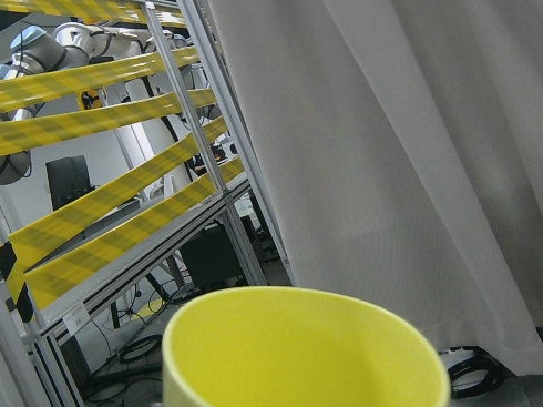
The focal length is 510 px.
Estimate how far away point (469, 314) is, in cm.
81.1
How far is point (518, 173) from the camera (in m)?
0.764
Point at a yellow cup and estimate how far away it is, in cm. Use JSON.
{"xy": [252, 346], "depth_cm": 16.0}
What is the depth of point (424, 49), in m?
0.788
